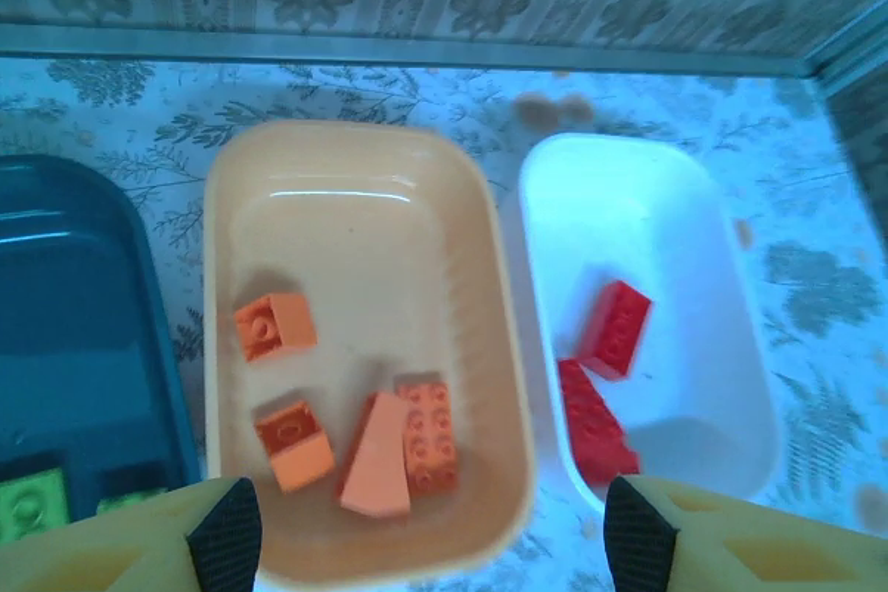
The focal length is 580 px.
1. Picture this frame reflected across its horizontal center line. On which side of the green brick at (x=21, y=507), right or left, does the orange brick at (x=427, y=436) land?
right
2. After a quarter turn to the left, which edge would the white tub at (x=601, y=210) be closer to, the bottom or top?
top
3. Suppose a caption reads 'the green brick at (x=21, y=507) appears on the right side of the orange brick at (x=427, y=436)'. Is the caption in error?
yes
4. To move the orange block at (x=295, y=443) away from the middle of the image, do I slide it right or left?
left
5. From the camera's view, which way, right or left, would the gripper need to slide to meet the orange block at (x=295, y=443)?
left
6. To hold on to the white tub at (x=601, y=210) for as long as possible while panning, which way should the camera go, left or right?
right
